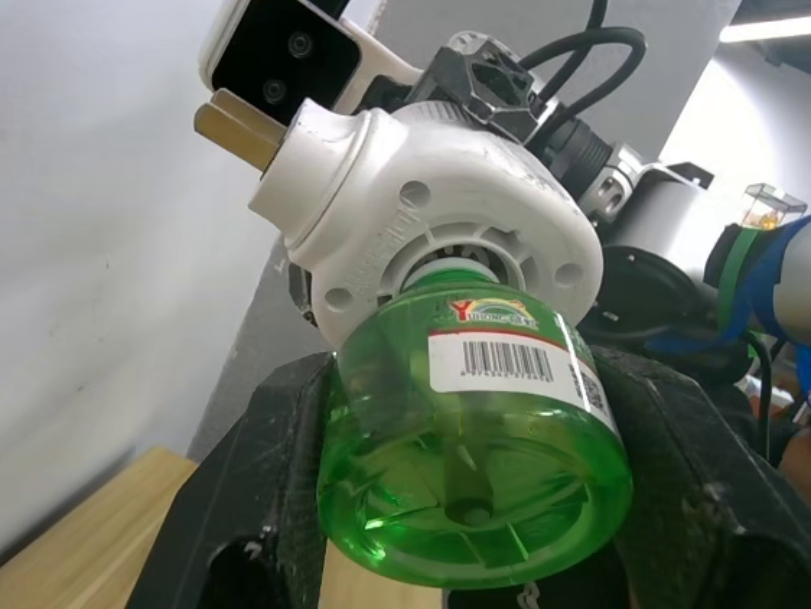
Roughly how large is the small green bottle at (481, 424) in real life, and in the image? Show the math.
Physical span ≈ 4.8 cm
Edges: (463, 588), (498, 282)
Apparent span = √((498 - 463)² + (588 - 282)²) = 308 px
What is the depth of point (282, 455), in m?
0.067
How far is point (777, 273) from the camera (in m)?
0.238
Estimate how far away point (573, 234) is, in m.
0.114
